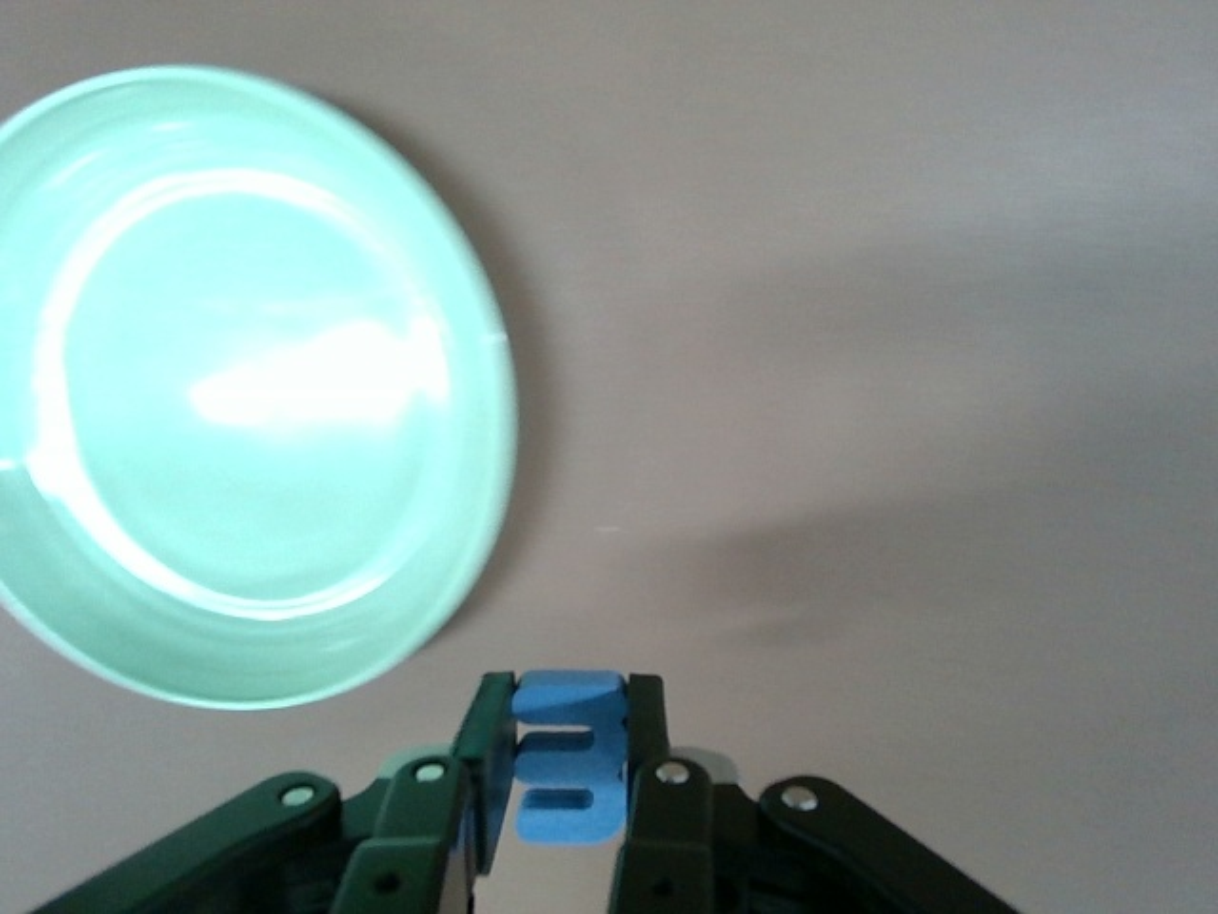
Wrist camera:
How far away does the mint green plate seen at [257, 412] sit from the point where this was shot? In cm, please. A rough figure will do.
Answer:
25
